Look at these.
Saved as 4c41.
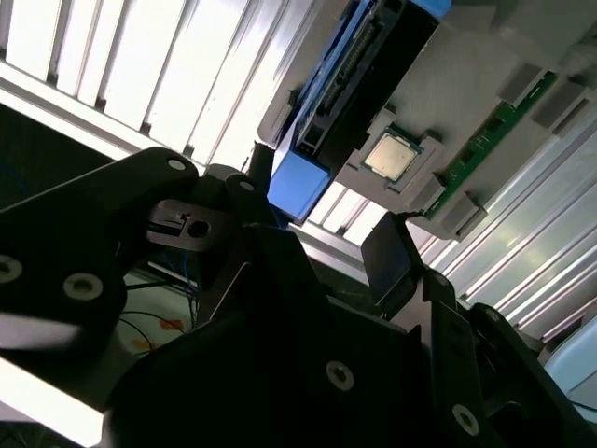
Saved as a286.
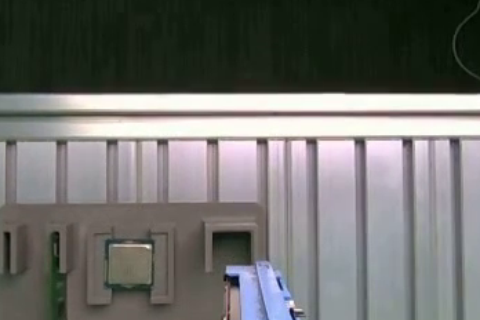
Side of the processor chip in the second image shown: left.
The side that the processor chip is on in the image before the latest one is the right.
